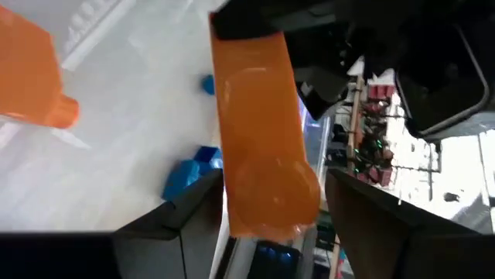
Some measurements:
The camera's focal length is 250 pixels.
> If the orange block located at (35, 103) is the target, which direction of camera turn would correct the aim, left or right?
left
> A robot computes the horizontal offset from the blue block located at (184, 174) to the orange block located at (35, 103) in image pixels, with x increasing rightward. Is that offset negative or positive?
negative
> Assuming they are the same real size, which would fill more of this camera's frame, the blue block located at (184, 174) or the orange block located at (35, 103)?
the orange block
